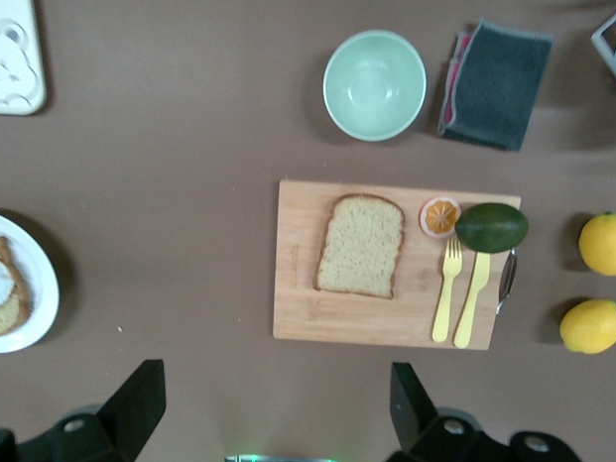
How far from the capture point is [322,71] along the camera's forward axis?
496 mm

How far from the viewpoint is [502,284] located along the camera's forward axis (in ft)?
1.846

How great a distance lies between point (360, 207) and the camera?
0.513 m

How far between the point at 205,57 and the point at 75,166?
0.237 metres

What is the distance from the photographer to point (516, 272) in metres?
0.563

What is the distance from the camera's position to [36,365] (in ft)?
2.008

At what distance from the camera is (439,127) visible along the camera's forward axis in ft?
1.653

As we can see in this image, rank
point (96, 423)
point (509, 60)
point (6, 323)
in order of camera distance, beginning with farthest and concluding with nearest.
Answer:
point (6, 323) > point (509, 60) > point (96, 423)

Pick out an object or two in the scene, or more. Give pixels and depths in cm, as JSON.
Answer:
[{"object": "wooden cutting board", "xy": [305, 308], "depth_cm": 57.1}, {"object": "white plate", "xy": [41, 290], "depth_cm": 55.2}]

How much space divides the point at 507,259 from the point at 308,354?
12.94 inches

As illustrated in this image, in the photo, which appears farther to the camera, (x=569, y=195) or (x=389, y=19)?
(x=569, y=195)

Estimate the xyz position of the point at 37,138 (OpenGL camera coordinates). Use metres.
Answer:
(-0.372, 0.127, -0.521)

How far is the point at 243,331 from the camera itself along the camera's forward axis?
593 millimetres

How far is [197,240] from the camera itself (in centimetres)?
55.6

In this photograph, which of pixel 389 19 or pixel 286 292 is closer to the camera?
pixel 389 19

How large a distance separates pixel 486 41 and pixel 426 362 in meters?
0.462

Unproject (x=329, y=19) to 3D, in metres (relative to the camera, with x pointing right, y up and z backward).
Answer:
(0.027, 0.266, -0.480)

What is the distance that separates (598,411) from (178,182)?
757 mm
